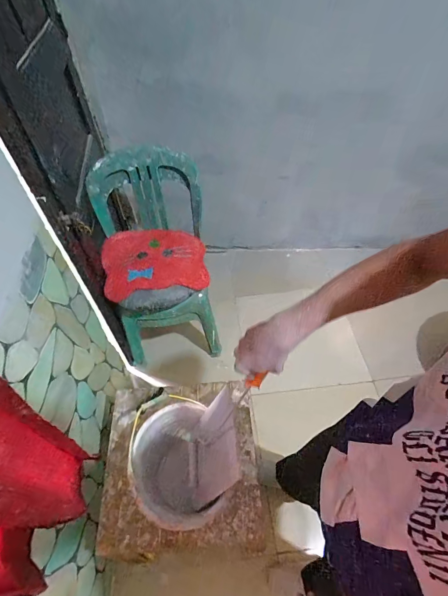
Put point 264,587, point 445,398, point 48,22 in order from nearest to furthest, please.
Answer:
point 445,398
point 48,22
point 264,587

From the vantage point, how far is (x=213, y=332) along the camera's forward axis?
58.20 inches

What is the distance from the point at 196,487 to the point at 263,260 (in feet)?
4.621

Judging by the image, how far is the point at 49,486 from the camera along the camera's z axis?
0.530 m

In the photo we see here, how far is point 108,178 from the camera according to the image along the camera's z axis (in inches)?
46.50

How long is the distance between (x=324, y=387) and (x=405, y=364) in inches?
15.04

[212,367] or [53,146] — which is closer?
[53,146]

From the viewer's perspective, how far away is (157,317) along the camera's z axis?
4.217 ft

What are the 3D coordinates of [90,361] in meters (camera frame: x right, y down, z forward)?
(-0.450, 0.216, 1.103)

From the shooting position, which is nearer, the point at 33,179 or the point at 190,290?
the point at 33,179

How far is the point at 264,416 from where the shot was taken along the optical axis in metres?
1.532

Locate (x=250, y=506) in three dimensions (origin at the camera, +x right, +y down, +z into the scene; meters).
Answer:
(0.071, 0.564, 0.879)

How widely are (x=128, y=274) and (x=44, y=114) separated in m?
0.550

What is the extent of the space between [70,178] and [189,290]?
55.6 cm

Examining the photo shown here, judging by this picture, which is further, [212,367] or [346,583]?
[212,367]

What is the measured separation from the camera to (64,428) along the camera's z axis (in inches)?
35.88

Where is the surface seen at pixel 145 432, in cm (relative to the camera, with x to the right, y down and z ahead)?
(-20.0, 34.3, 82.7)

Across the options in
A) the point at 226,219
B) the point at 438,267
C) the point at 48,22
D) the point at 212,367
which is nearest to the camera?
the point at 438,267

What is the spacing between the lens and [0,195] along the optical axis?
782 millimetres

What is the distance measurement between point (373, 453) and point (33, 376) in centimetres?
74.9

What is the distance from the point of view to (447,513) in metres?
0.284

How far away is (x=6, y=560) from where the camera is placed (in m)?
0.485

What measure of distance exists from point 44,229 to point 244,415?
2.615 ft
